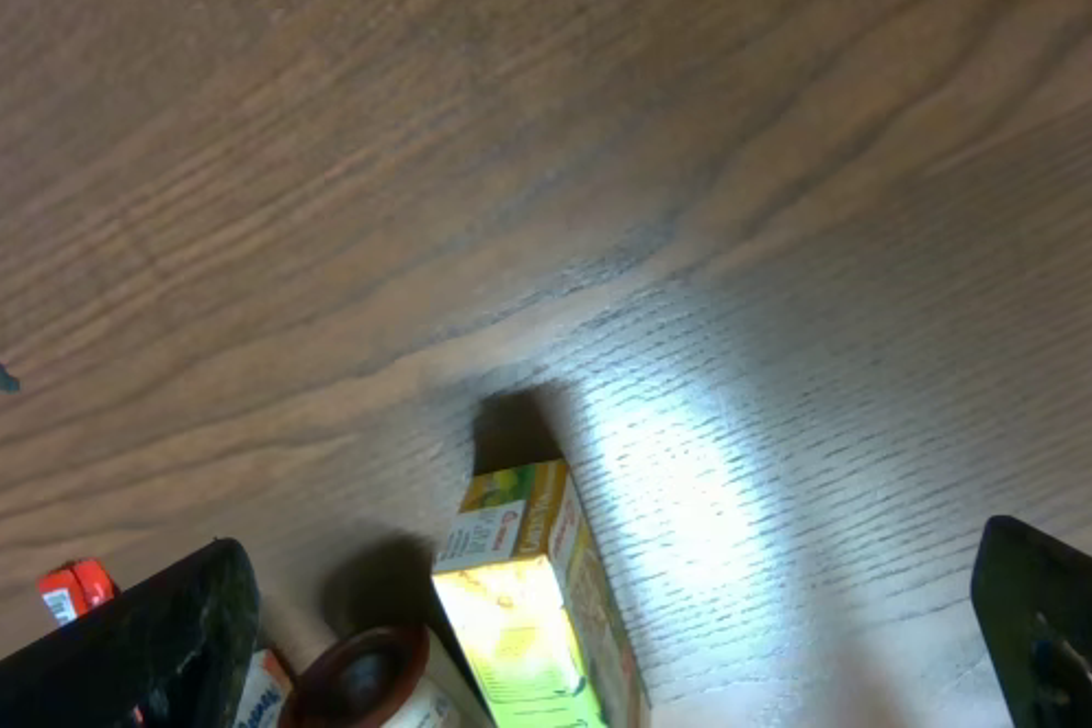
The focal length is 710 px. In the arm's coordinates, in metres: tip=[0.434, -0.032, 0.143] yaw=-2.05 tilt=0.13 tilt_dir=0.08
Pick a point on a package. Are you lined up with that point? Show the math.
Package: pixel (520, 573)
Going straight down, the gripper lands at: (631, 293)
Error right in the image: about -0.031 m
Error up in the image: about -0.075 m
Image right, in the arm's axes = (cos(yaw), sin(yaw)) = (cos(-2.05), sin(-2.05)) = (-0.461, -0.887)
Image up, in the arm's axes = (-sin(yaw), cos(yaw)) = (0.887, -0.461)
Move = error right * image right + error up * image up = -0.031 * (-0.461, -0.887) + (-0.075) * (0.887, -0.461) = (-0.052, 0.062) m
Goal = tip + move = (0.434, -0.032) + (-0.052, 0.062) = (0.382, 0.030) m
Length of the move = sqrt((-0.052)^2 + 0.062^2) = 0.081 m
Lined up (within 0.02 m)? 0.081 >= 0.02, so no
